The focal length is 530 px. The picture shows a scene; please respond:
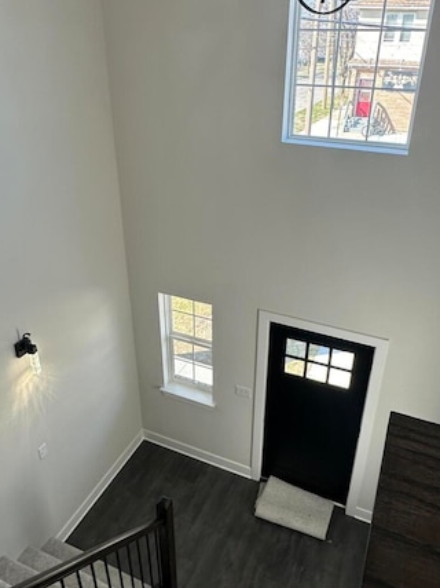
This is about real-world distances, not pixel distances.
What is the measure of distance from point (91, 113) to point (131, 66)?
1.55 feet

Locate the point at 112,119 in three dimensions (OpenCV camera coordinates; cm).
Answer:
(-88, -144, 423)

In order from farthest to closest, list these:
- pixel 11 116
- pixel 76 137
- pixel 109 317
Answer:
1. pixel 109 317
2. pixel 76 137
3. pixel 11 116

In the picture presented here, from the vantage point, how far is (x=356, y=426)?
4.61 meters

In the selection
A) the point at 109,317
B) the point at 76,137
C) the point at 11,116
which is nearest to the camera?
the point at 11,116

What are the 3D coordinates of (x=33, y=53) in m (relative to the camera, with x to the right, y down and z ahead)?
(-1.21, -1.57, 3.34)

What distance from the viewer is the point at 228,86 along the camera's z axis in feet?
12.1

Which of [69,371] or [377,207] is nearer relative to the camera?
[377,207]

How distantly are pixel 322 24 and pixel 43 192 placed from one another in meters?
2.22

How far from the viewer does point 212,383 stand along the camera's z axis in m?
5.13

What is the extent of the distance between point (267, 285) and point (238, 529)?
7.45 feet

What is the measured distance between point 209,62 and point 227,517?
155 inches

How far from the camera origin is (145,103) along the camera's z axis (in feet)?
13.3

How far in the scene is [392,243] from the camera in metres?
3.69

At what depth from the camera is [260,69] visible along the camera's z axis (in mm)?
3537

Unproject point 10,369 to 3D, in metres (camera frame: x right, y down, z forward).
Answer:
(-1.46, 0.51, 3.72)

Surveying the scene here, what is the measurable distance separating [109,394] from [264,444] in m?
1.55

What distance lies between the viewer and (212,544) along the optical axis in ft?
15.6

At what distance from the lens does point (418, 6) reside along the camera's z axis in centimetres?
310

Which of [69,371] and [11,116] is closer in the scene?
[11,116]

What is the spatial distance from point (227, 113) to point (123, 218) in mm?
1415

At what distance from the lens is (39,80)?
11.3 ft

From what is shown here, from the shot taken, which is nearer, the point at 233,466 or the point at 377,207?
the point at 377,207
